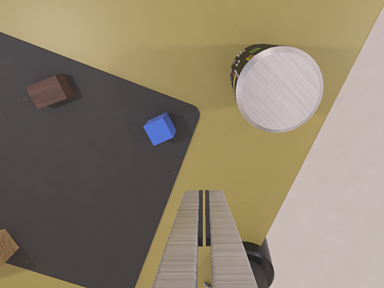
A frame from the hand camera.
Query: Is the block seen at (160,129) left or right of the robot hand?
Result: left
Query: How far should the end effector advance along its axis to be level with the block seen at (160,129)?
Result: around 20.1cm
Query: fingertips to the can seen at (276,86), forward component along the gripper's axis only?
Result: around 10.2cm
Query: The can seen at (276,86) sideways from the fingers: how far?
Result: right by 5.4cm
